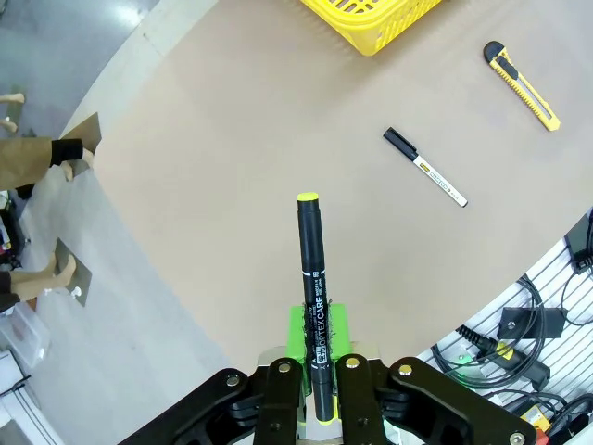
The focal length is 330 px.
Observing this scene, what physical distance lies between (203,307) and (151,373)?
5.183 ft

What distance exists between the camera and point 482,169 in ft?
1.266

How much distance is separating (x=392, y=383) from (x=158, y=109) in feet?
1.693

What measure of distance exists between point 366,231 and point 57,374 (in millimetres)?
2816

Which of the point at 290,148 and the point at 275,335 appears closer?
the point at 290,148

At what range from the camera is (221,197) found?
47.2cm

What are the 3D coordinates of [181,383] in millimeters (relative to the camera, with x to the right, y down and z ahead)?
(-678, 815, 1697)

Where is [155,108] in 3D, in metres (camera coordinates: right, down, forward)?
(-0.232, -0.208, 0.472)

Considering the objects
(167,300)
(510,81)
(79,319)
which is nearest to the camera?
(510,81)

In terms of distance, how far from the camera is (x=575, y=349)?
52.0 centimetres

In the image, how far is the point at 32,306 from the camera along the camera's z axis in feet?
6.434

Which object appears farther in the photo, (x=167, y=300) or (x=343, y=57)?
(x=167, y=300)

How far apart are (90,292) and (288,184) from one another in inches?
72.80

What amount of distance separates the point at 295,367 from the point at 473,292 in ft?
1.290

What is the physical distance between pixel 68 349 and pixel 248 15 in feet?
8.116

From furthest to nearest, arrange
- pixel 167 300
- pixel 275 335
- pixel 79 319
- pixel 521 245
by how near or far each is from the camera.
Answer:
pixel 79 319
pixel 167 300
pixel 275 335
pixel 521 245

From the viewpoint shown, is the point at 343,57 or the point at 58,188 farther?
the point at 58,188

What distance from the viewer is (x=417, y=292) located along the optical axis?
17.09 inches

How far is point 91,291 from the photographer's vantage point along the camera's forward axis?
5.700ft

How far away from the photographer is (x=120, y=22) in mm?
1424

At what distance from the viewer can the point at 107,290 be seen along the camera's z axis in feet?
5.570

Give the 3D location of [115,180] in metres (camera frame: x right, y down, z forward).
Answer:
(-0.320, -0.102, 0.512)

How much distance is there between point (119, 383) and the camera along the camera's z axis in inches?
72.49
